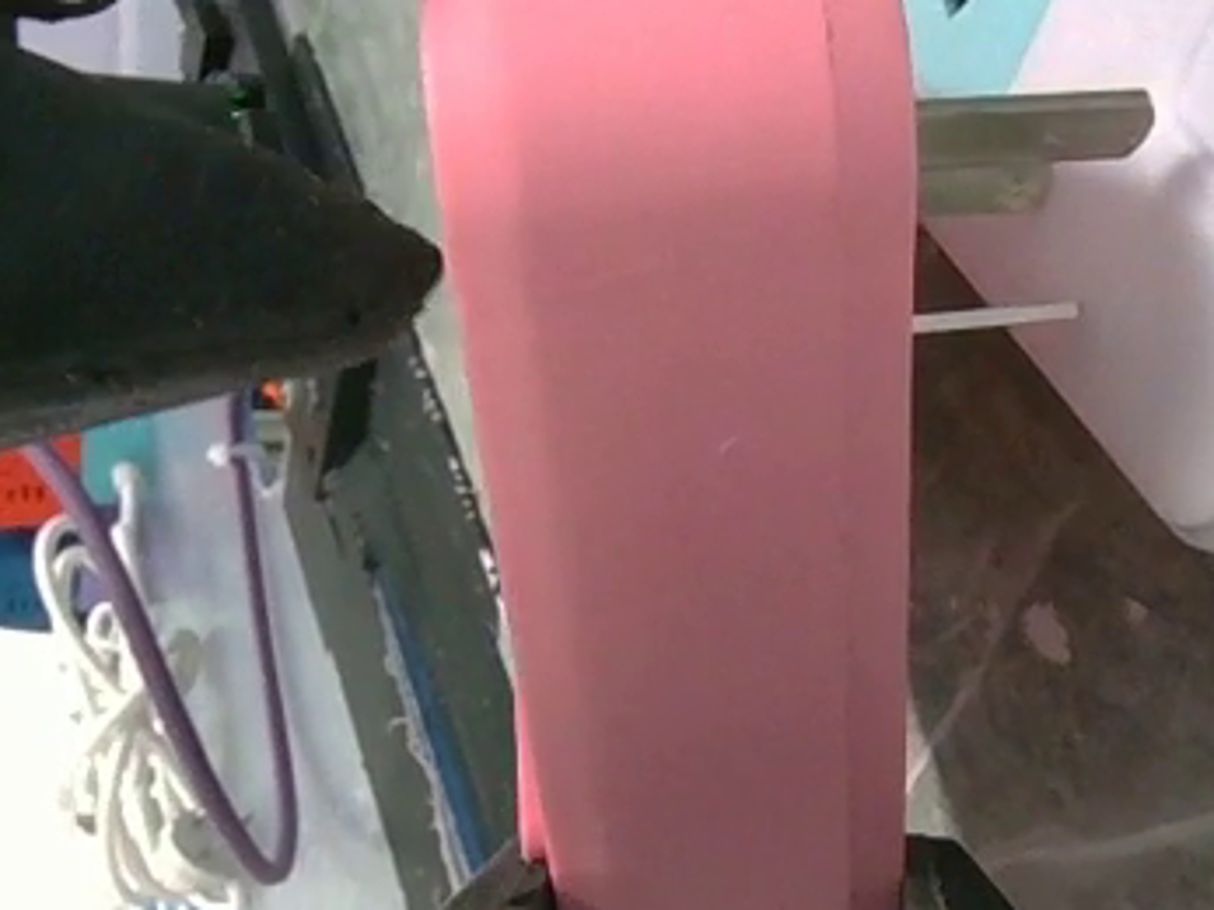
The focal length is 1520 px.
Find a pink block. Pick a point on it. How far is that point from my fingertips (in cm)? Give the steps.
Where the fingertips would meet: pixel (748, 870), depth ≈ 14.9 cm
Pink block: pixel (673, 82), depth ≈ 9.3 cm
Forward = object depth - fingertip depth = 9.3 - 14.9 = -5.6 cm
Right of the fingertips ≈ -0.2 cm
Down from the fingertips ≈ -5.5 cm
Distance = √(forward² + right² + down²) = √((-5.6)² + (-0.2)² + (-5.5)²) = 7.9 cm
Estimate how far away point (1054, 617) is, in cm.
17.7
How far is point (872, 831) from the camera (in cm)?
12.6
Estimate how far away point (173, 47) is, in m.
0.51
